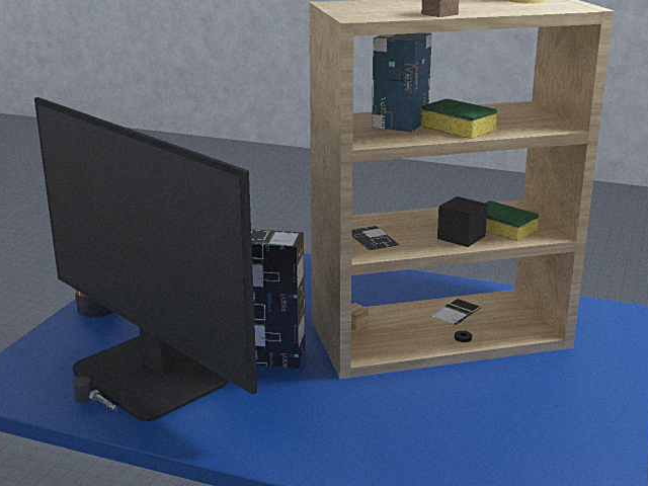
Operator: Which is more close to camera, the bolt at column 102, row 401 or the card at column 456, row 311?
Robot: The bolt
Operator: The monitor at column 153, row 258 — depth? Use cm.
Robot: 133 cm
Operator: Which is farther out, the spot at column 0, row 435 or the spot at column 569, row 327?
Robot: The spot at column 0, row 435
